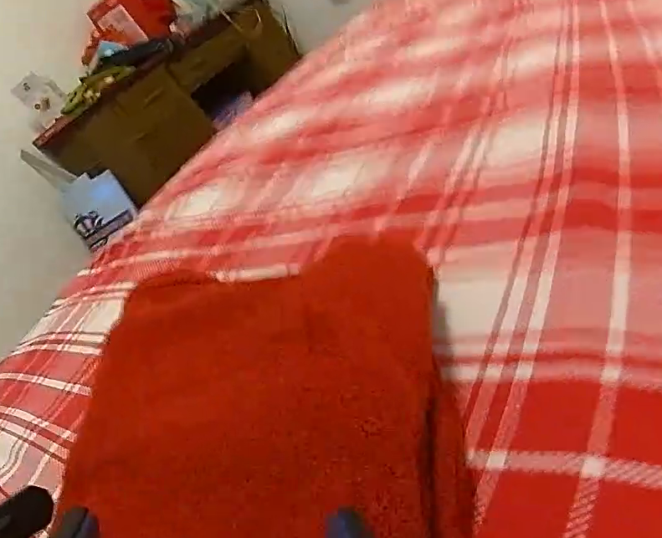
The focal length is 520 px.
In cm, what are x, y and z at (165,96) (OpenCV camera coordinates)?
(-57.6, -66.8, 179.3)

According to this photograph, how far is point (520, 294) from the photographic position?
239mm

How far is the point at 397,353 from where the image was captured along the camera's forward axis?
20.8 cm

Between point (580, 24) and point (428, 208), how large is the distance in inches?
14.49

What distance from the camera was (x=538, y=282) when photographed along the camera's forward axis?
23.9 cm

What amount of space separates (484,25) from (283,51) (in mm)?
1882

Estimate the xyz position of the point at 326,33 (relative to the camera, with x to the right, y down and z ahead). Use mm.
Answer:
(38, -1166, 2361)

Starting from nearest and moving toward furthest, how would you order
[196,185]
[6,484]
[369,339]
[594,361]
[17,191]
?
[594,361] → [369,339] → [6,484] → [196,185] → [17,191]

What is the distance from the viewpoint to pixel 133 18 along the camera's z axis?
2062mm

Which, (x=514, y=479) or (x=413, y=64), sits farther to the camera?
(x=413, y=64)

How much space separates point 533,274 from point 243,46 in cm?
220.0

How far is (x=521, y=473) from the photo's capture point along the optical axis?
165mm

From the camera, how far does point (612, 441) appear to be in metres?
0.157

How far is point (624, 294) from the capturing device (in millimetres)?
204

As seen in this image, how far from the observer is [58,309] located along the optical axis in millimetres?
555

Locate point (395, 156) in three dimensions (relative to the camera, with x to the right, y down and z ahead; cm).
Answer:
(5.7, -9.6, 43.0)

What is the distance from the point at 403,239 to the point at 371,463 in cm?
17.9

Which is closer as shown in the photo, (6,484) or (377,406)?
(377,406)

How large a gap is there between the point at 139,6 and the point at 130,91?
74.8 cm

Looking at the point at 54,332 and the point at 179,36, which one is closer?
the point at 54,332

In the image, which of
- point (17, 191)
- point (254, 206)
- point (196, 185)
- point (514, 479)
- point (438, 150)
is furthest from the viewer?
point (17, 191)

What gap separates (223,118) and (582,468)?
2.144 metres

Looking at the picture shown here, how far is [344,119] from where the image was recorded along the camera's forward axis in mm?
556
